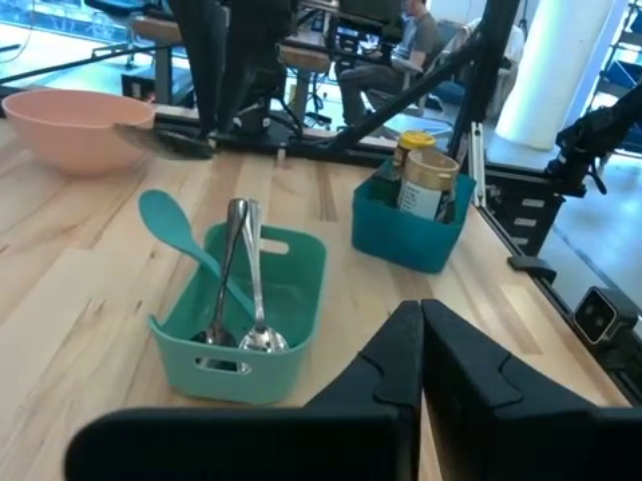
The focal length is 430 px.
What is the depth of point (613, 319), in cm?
40.5
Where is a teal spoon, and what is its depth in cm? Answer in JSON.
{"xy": [163, 218], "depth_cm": 36.0}
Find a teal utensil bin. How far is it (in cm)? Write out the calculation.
Pixel: (401, 238)
Edge pixels: (353, 199), (462, 229)
Apparent size = sqrt((462 - 353)^2 + (229 - 199)^2) = 113 px
True size ≈ 11.9 cm
Distance = focal length * true size / apparent size = 430 * 11.9 / 113 = 45.3 cm
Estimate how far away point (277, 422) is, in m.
0.034
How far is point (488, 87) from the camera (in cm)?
70.9
